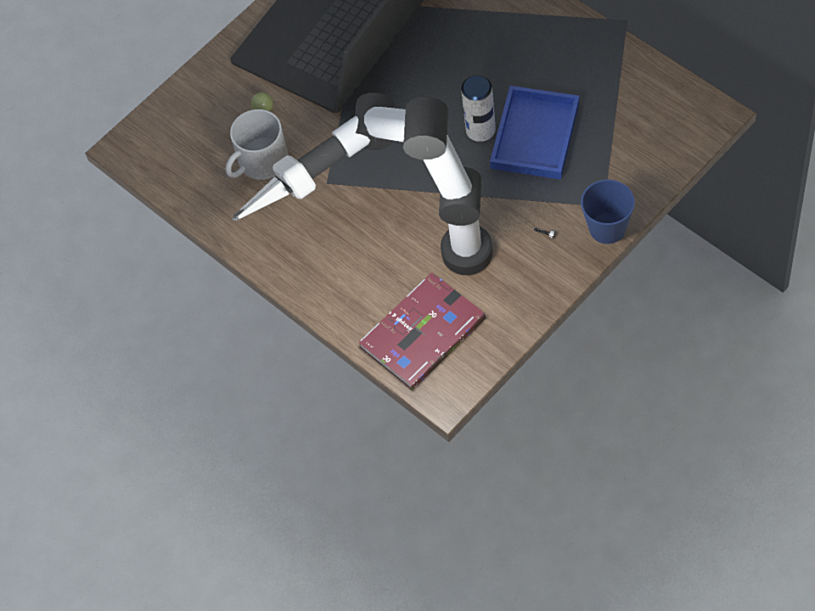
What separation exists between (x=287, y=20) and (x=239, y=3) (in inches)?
47.37

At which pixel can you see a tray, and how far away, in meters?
[535,132], 3.382 meters

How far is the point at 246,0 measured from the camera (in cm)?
471.6

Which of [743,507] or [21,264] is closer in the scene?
[743,507]

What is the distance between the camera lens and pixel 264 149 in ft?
10.876

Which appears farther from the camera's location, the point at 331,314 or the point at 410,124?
the point at 331,314

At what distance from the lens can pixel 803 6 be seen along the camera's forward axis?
3363 millimetres

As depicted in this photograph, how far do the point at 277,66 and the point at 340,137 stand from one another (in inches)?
13.64

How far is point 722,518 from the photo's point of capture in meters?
3.937

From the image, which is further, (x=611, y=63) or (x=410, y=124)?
(x=611, y=63)

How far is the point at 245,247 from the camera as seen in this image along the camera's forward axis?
10.906 feet

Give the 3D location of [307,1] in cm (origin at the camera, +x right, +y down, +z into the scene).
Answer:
(-18.6, -56.8, 356.3)

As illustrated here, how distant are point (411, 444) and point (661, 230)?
0.759 meters

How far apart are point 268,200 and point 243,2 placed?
1.624m

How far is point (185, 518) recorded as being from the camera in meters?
4.046

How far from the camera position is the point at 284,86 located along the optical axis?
3.473 meters

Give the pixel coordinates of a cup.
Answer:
(607, 210)

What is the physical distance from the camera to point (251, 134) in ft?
11.197

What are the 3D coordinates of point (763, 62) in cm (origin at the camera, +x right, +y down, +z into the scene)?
(66.8, -45.7, 358.2)
